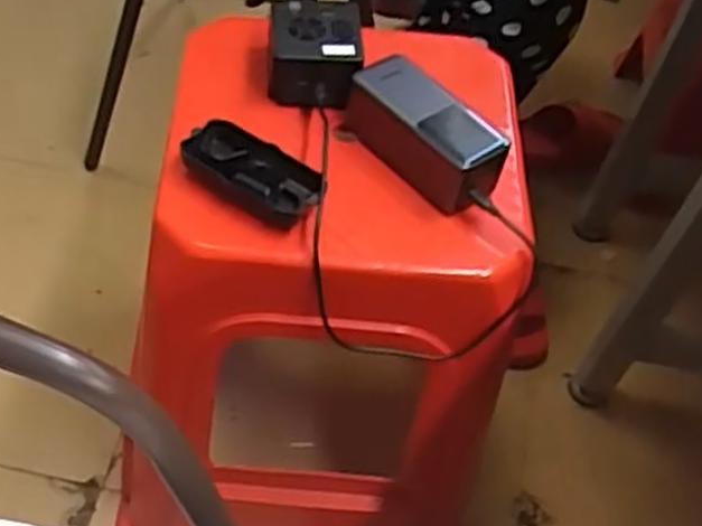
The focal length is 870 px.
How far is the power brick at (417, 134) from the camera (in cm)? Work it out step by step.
Endpoints: (353, 78), (493, 190)
Actual size ≈ 13.9 cm
Size in the image = √((493 − 353)² + (190 − 78)²) = 179 px
Depth = focal length × actual size / size in the image = 870 × 13.9 / 179 = 67.6 cm
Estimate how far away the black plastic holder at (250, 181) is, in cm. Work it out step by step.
Endpoints: (184, 138), (310, 211)
Actual size ≈ 10.9 cm
Size in the image = √((310 − 184)² + (211 − 138)²) = 146 px
Depth = focal length × actual size / size in the image = 870 × 10.9 / 146 = 65.0 cm
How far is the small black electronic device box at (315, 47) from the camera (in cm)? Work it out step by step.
Endpoints: (315, 0), (315, 108)
Actual size ≈ 9.1 cm
Size in the image = 108 − 0 = 108 px
Depth = focal length × actual size / size in the image = 870 × 9.1 / 108 = 73.3 cm
